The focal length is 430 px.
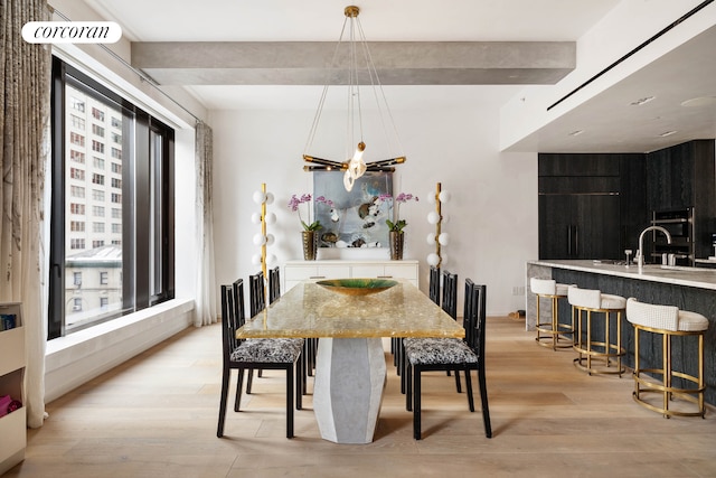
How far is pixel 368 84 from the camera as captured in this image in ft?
14.9

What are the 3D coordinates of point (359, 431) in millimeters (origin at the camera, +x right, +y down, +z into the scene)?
(9, 1085, 2410)

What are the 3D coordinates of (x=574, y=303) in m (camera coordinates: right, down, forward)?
(1.96, 0.59, 3.86)

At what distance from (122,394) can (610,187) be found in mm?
6551

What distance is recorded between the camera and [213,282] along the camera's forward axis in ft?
19.2

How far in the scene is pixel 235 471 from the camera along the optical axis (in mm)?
2146

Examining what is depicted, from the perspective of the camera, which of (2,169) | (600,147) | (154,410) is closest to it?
(2,169)

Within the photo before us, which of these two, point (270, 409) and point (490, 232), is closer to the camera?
point (270, 409)

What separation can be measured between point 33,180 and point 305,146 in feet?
12.6

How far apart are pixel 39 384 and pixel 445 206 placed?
195 inches

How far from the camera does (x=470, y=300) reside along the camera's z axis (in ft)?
8.95

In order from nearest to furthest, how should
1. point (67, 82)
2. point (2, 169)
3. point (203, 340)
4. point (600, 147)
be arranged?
1. point (2, 169)
2. point (67, 82)
3. point (203, 340)
4. point (600, 147)

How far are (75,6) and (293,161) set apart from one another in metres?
3.21

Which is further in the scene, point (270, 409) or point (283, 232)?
point (283, 232)

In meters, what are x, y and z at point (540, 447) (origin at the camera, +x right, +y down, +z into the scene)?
(1.02, 1.16, 2.38)

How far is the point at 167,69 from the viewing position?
3979mm

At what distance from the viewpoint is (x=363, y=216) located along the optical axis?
19.9 feet

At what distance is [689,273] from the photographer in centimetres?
342

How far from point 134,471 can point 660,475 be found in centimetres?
261

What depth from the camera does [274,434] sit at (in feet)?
8.38

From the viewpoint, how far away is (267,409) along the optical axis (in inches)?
116

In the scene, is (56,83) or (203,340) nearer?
(56,83)

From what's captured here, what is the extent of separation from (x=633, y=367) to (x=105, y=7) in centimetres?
539
